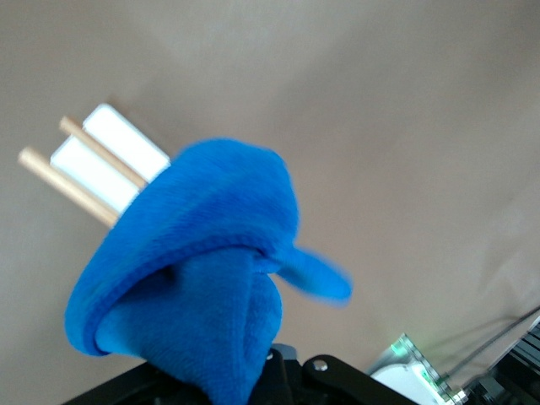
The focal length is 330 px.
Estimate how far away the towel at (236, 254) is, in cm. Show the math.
True size ≈ 8.4 cm
Endpoints: (134, 356), (295, 196)
Apparent size = √((295 - 134)² + (356 - 196)²) = 227 px
Depth = focal length · true size / apparent size = 330 · 8.4 / 227 = 12.2 cm
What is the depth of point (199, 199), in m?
0.123
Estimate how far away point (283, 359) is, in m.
0.121
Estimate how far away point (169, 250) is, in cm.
11.0
